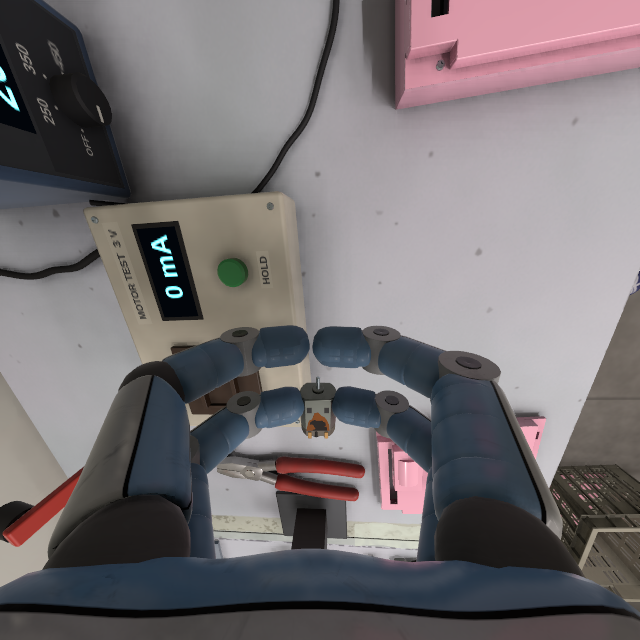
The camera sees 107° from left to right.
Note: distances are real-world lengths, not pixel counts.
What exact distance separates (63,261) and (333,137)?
25.8cm

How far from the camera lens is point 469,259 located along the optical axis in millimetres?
188

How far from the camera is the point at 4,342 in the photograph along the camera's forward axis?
0.824 ft

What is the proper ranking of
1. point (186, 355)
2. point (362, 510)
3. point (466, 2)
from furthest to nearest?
point (362, 510), point (466, 2), point (186, 355)

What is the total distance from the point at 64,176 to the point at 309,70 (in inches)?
6.49

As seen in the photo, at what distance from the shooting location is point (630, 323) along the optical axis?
933 mm

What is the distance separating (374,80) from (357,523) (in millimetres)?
461

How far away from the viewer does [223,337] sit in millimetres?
98

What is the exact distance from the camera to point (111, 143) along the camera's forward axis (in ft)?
0.56

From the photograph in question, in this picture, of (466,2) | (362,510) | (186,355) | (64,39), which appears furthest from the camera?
(362,510)

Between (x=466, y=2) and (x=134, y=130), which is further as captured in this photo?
(x=134, y=130)

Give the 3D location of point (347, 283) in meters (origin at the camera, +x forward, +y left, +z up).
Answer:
(0.202, -0.024, 0.031)

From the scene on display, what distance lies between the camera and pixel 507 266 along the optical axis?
18.8 cm

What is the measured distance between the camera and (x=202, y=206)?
142mm

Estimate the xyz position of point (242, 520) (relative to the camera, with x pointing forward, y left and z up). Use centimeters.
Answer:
(33.4, 11.0, -28.4)

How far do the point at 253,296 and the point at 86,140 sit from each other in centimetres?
14.6

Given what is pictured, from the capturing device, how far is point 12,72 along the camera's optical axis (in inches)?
4.68

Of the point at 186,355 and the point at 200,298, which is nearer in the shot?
the point at 186,355

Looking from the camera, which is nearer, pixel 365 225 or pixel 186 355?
pixel 186 355

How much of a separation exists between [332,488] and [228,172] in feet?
1.13

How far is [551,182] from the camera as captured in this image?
0.544ft

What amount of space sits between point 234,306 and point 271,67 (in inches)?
6.25

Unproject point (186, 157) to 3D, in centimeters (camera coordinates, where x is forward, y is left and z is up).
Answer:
(17.7, 10.0, 12.2)
